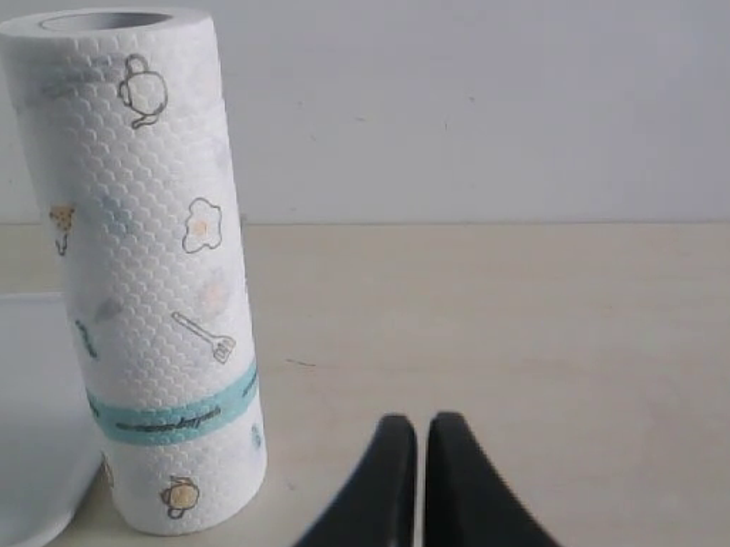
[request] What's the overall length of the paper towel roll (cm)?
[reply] 25.5 centimetres
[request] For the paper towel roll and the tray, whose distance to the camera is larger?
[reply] the tray
